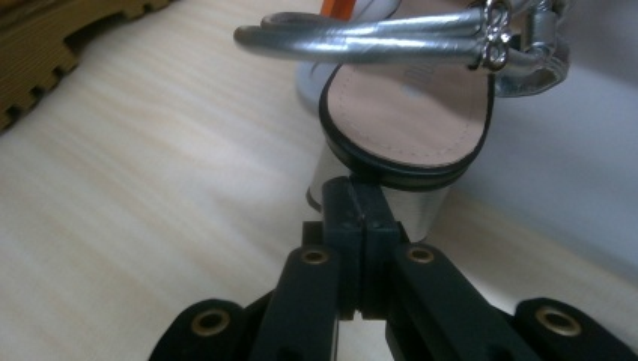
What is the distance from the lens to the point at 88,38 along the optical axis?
228 mm

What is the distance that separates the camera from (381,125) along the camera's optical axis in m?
0.100

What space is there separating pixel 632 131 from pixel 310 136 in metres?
0.167

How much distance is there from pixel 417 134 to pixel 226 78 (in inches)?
5.92

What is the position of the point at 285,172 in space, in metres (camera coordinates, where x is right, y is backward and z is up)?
(-0.018, -0.177, 0.005)

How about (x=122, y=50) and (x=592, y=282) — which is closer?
(x=592, y=282)

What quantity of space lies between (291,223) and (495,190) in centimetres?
10.0

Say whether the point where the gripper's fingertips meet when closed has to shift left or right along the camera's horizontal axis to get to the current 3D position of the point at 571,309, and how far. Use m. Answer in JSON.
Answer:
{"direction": "right", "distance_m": 0.036}

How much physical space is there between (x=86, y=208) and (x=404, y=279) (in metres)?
0.176

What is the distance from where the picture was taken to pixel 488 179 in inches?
6.21

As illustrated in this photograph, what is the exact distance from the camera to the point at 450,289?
0.061m

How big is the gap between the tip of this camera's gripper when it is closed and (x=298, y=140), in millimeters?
81

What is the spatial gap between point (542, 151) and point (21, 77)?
28.9cm

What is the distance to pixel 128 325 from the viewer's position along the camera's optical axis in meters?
0.147

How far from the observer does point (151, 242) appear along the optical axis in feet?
0.535

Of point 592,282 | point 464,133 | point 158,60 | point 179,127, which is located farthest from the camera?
point 158,60

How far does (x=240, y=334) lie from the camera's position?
0.178 ft

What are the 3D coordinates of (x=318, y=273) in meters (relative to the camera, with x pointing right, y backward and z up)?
(0.000, -0.066, -0.019)

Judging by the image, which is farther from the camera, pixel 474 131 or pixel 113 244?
pixel 113 244

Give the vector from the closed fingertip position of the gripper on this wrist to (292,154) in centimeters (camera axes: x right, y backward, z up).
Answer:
(-2.3, -6.9, 2.1)

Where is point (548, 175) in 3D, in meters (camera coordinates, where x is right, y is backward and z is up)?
(0.112, -0.158, 0.003)

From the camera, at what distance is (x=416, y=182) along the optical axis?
92mm

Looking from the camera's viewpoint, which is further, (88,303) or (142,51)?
(142,51)

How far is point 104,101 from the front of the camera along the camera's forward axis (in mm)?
203

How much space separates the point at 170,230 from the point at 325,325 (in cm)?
13.6

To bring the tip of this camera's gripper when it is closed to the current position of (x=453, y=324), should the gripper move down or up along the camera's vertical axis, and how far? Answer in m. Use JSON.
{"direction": "down", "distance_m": 0.017}

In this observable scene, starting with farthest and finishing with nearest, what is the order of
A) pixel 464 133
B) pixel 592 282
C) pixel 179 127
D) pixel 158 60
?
1. pixel 158 60
2. pixel 179 127
3. pixel 592 282
4. pixel 464 133
